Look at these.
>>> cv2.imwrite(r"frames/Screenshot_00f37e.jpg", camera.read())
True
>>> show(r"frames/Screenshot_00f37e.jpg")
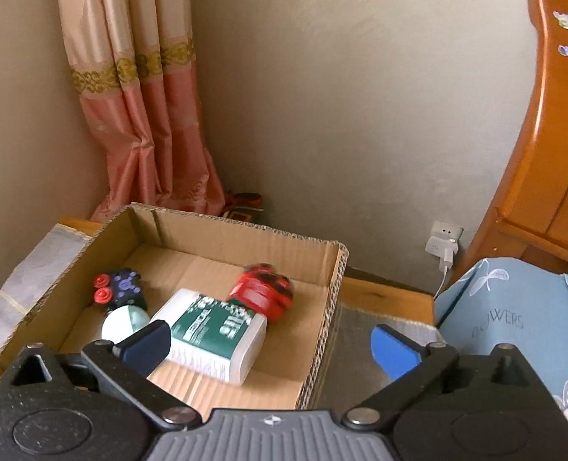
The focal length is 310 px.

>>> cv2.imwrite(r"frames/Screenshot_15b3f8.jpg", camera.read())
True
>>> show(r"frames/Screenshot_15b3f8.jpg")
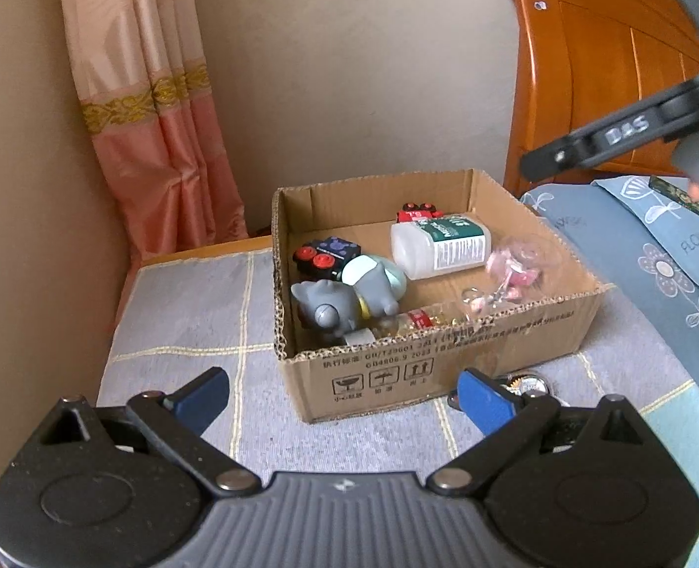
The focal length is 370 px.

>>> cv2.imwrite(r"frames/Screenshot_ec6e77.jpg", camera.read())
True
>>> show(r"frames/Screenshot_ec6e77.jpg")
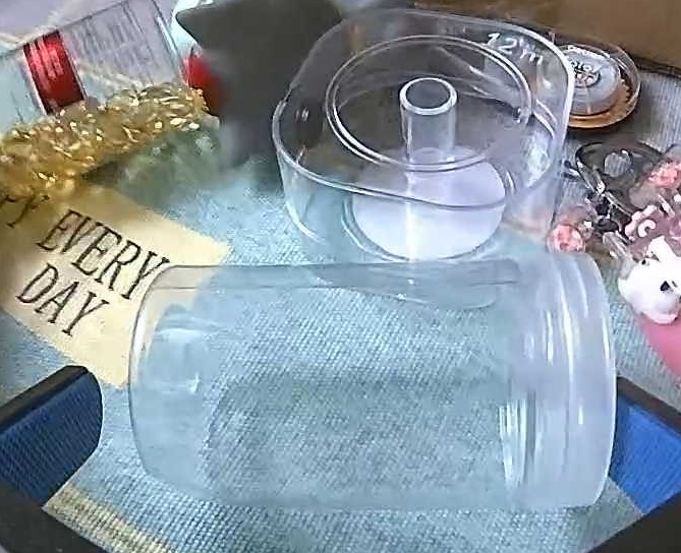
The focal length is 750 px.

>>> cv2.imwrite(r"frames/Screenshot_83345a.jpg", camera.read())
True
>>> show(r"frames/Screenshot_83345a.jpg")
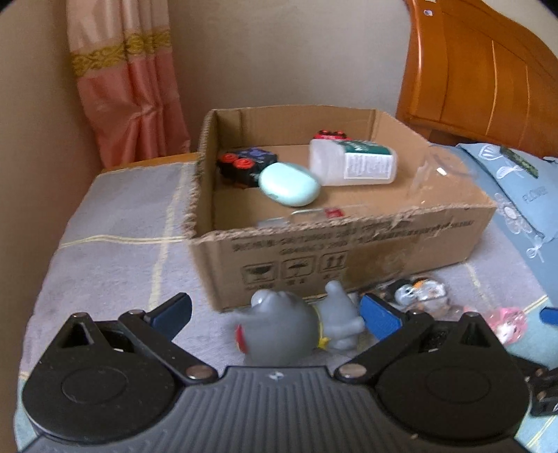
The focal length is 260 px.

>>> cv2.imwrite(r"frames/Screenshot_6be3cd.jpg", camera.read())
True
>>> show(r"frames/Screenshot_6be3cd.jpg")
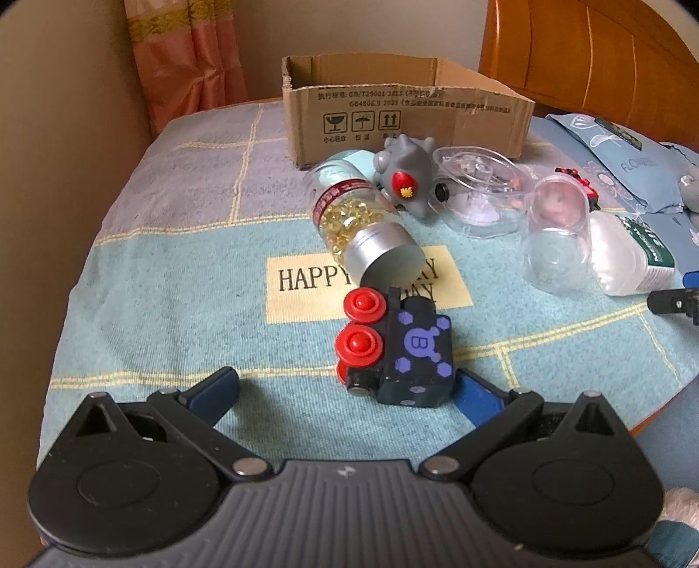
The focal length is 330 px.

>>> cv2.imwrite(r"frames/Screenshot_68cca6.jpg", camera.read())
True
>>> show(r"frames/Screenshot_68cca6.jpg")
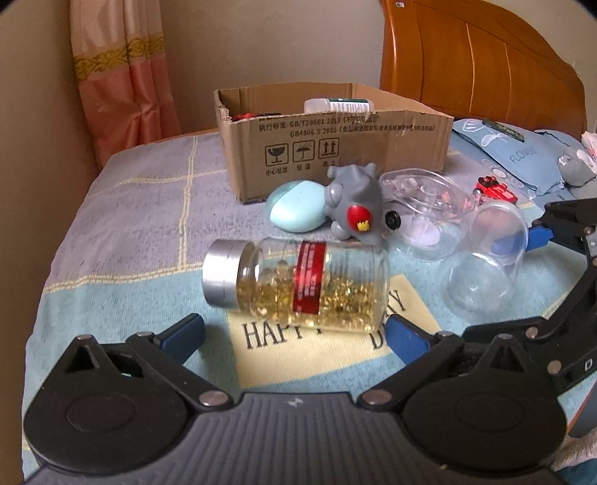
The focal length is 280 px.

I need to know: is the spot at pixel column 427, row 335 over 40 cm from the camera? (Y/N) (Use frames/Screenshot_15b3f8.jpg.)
N
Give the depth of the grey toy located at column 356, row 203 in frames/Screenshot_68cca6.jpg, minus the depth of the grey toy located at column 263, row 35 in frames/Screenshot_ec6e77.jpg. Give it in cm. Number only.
-2.7
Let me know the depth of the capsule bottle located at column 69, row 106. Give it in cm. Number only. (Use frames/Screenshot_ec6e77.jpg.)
20.5
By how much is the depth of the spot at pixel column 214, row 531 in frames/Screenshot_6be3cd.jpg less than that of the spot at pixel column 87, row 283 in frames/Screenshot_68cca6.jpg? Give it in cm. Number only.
12.4
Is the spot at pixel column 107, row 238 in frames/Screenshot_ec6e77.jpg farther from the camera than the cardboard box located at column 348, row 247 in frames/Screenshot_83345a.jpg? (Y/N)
Y
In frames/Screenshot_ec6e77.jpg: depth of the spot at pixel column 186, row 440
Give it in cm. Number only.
12.5
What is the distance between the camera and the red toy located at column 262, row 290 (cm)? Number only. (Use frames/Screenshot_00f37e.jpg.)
28.4
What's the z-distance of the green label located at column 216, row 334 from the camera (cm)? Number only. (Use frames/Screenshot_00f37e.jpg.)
22.5
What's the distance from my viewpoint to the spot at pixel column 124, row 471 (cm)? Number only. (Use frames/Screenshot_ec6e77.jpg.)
17.7
